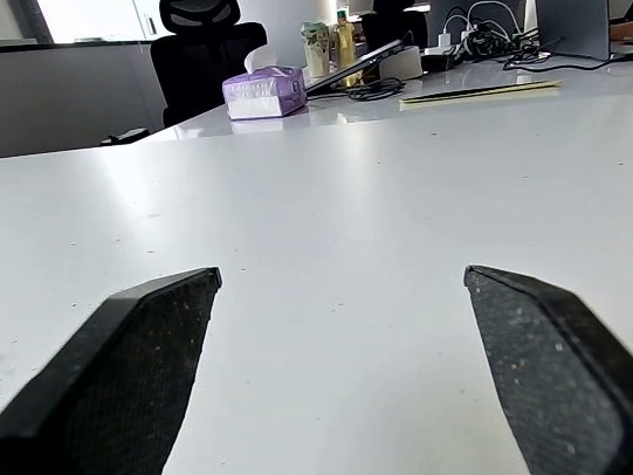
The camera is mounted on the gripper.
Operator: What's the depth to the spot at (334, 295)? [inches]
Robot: 6.8
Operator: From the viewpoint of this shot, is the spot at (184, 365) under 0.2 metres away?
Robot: yes
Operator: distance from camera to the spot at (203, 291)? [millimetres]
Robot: 92
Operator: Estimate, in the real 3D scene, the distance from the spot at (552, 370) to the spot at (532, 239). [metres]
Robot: 0.158
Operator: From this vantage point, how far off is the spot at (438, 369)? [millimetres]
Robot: 125
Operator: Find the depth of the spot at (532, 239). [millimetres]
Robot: 194
